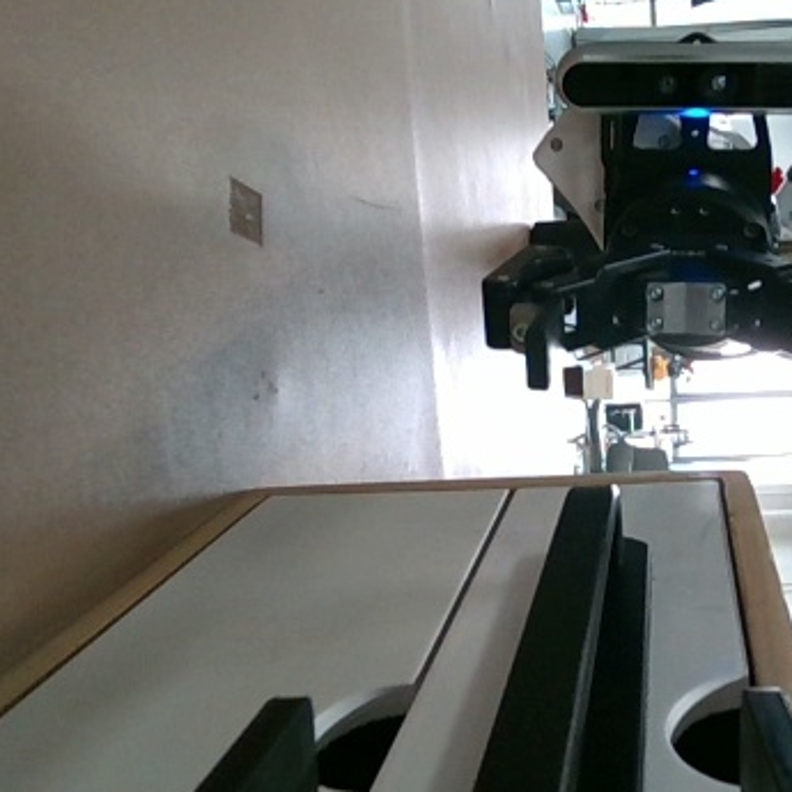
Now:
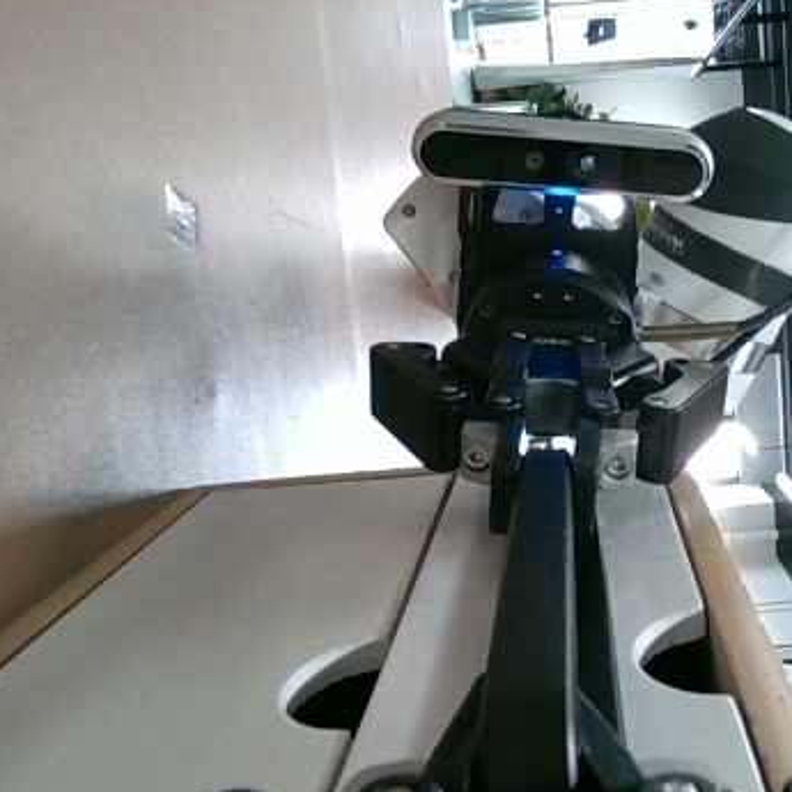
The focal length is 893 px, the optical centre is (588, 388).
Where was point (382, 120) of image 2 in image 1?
[467, 94]
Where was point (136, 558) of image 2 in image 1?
[181, 567]
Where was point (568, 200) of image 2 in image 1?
moved
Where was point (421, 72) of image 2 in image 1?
[511, 41]
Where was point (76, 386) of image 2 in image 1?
[125, 391]
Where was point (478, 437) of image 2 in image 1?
moved
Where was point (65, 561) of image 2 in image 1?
[109, 569]
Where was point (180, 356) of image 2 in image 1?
[239, 353]
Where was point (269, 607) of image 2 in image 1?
[302, 636]
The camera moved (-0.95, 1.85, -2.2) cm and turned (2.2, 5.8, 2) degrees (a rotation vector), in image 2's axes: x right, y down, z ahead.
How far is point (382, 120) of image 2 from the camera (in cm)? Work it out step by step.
In image 1: (467, 94)
Lens distortion: small
Without the rotation = (467, 94) rotated by (-2.2, -5.8, -2) degrees = (366, 132)
Shift in x = 366 - 382 = -16 px
Pixels from centre = 366 - 588 = -222 px
Depth = (focal length * move right - pixels from centre * move ahead) / shift = (893 * (-0.95) - (-222) * (-2.2)) / (-16) = (-848.35 - 488.4) / (-16) = -1336.75 / (-16) = 83.5 cm
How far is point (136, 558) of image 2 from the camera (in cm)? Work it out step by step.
In image 1: (181, 567)
Lens distortion: small
Without the rotation = (181, 567) rotated by (-2.2, -5.8, -2) degrees = (69, 630)
Shift in y = 630 - 558 = 72 px
Pixels from centre = 630 - 388 = 242 px
Depth = (focal length * move down - pixels from centre * move ahead) / shift = (893 * 1.85 - 242 * (-2.2)) / 72 = (1652.05 - (-532.4)) / 72 = 2184.45 / 72 = 30.3 cm
